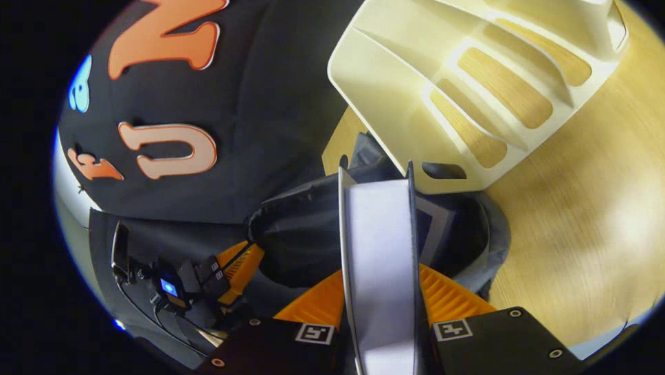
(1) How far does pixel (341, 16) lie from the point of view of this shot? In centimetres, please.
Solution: The depth is 31.3 cm.
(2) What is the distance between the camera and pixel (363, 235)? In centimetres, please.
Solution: The camera is 9.9 cm from pixel (363, 235).
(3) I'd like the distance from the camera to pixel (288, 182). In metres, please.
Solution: Roughly 0.774 m from the viewpoint.
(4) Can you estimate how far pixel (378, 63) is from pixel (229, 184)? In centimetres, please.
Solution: Around 58.8 cm.
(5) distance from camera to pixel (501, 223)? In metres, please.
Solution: Roughly 0.202 m.
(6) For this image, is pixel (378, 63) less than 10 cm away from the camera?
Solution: Nope.
